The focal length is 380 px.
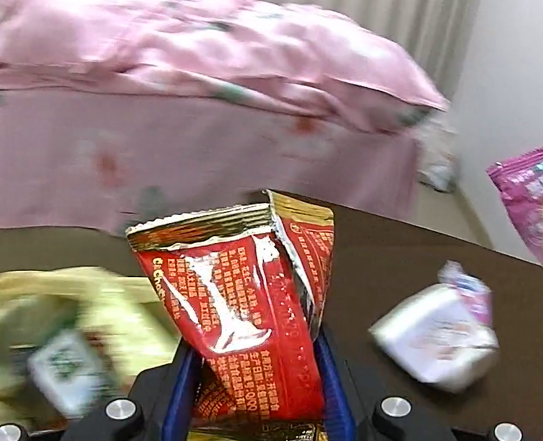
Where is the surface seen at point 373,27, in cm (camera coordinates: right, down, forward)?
(60.6, -114.0, 200.0)

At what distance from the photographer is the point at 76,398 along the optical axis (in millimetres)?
251

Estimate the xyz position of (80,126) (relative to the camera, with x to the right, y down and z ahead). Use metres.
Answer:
(-0.307, -0.157, 0.551)

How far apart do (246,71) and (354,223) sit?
25.6cm

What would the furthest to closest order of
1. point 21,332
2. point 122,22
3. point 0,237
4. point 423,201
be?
point 423,201 → point 0,237 → point 122,22 → point 21,332

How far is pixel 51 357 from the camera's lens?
0.856 ft

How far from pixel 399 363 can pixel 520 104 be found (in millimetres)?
1572

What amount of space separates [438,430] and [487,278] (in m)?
0.443

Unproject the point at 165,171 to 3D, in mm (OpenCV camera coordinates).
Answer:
(-164, -78, 580)

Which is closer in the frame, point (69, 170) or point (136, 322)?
point (136, 322)

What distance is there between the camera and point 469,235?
5.124 feet

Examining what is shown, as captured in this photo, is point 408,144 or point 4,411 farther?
point 408,144

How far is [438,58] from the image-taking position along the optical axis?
79.78 inches

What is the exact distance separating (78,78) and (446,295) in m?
0.563

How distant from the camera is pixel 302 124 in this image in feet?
1.725

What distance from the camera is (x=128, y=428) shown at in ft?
0.218

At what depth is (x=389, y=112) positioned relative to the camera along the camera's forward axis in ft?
1.583

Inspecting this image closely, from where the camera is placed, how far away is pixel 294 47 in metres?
0.506

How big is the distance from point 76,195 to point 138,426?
644 millimetres

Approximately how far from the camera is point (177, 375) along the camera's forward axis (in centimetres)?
8.6

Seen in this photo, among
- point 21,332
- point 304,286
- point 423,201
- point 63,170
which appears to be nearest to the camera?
point 304,286

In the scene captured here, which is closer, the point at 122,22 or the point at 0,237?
the point at 122,22

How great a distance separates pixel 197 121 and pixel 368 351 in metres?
0.399
